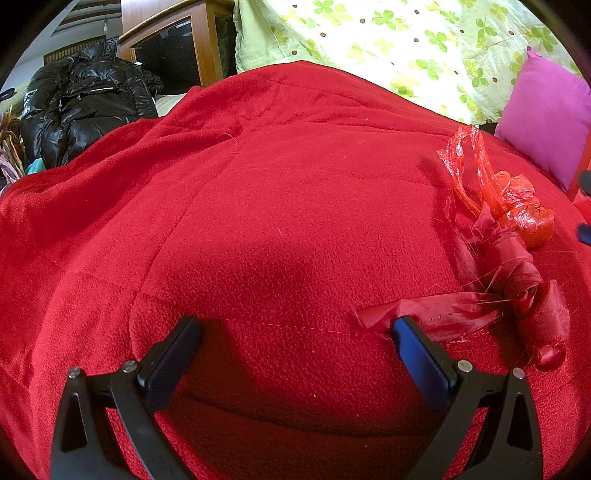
Estimate the camera's range to the point at column 270, row 360. Roughly is fine.
Answer:
10 centimetres
The point at column 470, row 256 and the point at column 168, row 189: which one is nearer to the camera?
Answer:
the point at column 470, row 256
What is the direct line distance between the point at column 333, row 245 and the point at column 220, row 221? Roughly is fine.
Answer:
8 centimetres
Give an estimate of the distance between the point at column 460, row 229 and the point at column 270, row 360. Roughly is fine.
Answer:
16 centimetres
What's the distance from my viewpoint to the point at column 333, row 245? Roughly is fine.
Answer:
14 centimetres
How much more remote from the camera is the point at column 173, row 156 than the point at column 460, row 229? Roughly is fine.
Answer:
11 centimetres
Looking at this photo, what's the depth of the point at column 220, row 221? Roughly is fine.
Answer:
16 centimetres
